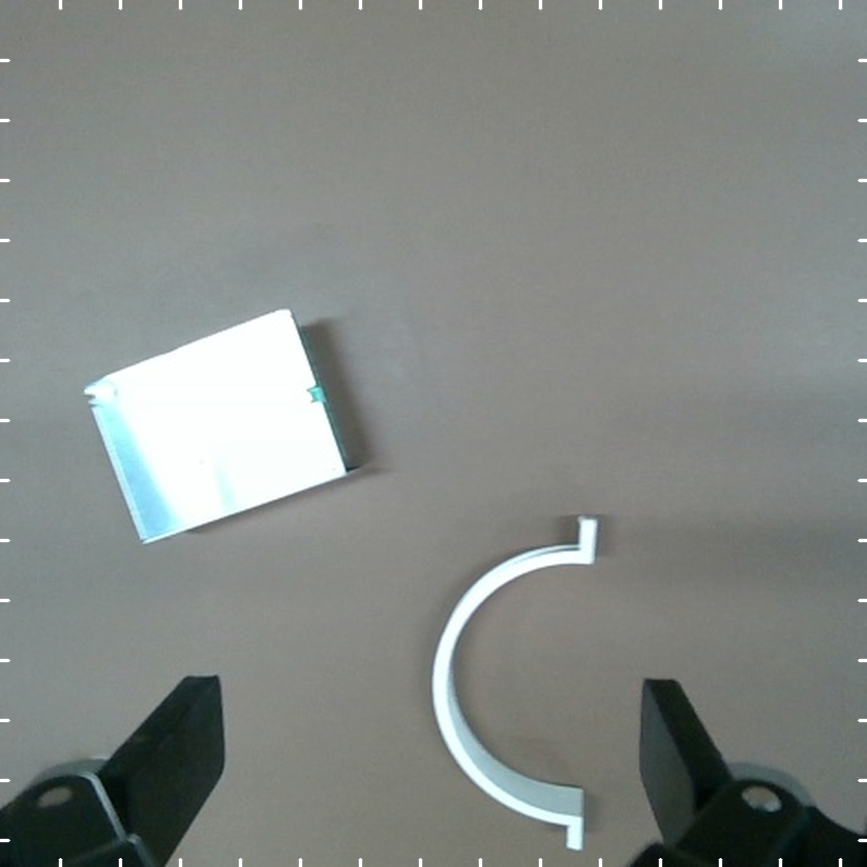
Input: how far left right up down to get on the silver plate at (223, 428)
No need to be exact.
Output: left: 13 cm, up: 5 cm
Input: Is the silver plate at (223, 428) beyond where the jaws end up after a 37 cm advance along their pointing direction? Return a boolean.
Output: false
